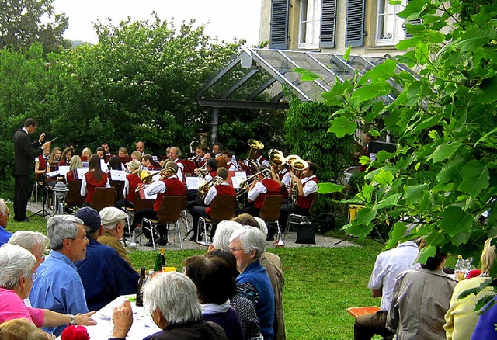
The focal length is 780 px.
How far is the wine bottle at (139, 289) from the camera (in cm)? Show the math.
Edge pixels: (143, 266), (138, 306)
True span ≈ 32.1 cm
Span in the image = √((143 − 138)² + (306 − 266)²) = 40 px
Distance from the camera = focal length × true span ÷ span in the image = 780 × 32.1 ÷ 40 = 626.0 cm
